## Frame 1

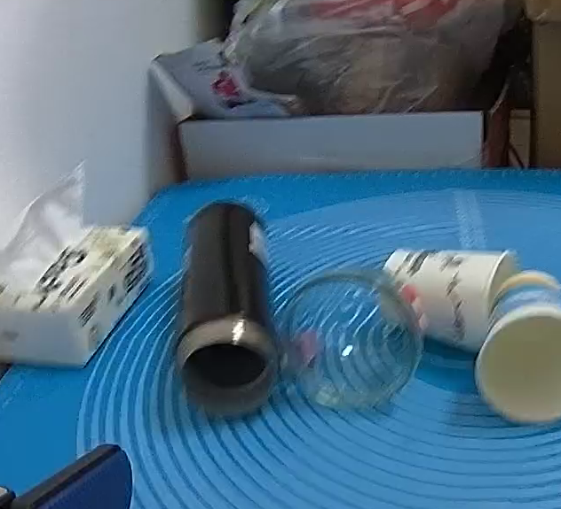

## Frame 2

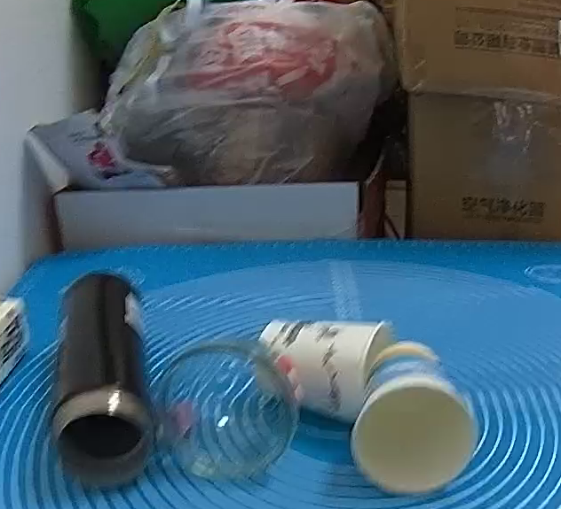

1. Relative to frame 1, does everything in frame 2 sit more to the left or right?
left
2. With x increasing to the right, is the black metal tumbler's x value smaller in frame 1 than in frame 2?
no
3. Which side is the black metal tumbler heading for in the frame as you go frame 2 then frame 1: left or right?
right
